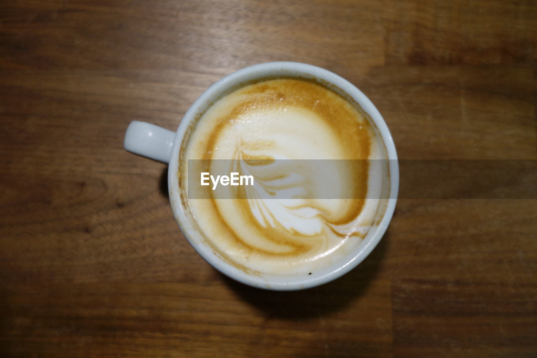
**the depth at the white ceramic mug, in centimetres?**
23.3 centimetres

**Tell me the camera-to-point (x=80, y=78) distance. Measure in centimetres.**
28.1 centimetres

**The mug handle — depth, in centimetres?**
23.2 centimetres

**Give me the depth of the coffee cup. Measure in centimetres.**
23.9 centimetres

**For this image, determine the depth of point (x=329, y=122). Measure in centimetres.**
24.1 centimetres

